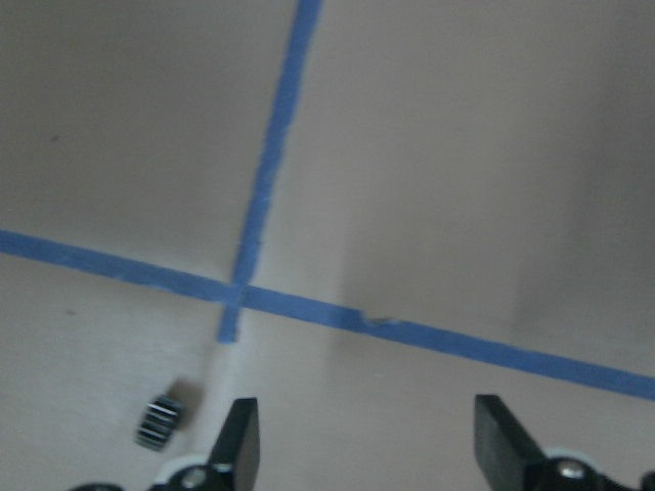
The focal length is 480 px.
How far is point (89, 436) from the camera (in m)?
0.215
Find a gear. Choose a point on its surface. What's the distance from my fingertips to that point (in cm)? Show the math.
Where the fingertips would meet: at (364, 416), depth: about 16.0 cm
Gear: at (161, 420), depth: about 20.8 cm
Ahead = object depth - fingertip depth = 20.8 - 16.0 = 4.8 cm
Right of the fingertips: about -8.5 cm
Down from the fingertips: about 1.9 cm
Total distance = sqrt(ahead^2 + right^2 + down^2) = sqrt(4.8^2 + (-8.5)^2 + 1.9^2) = 9.9 cm
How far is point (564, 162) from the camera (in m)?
0.198
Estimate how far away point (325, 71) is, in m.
0.197
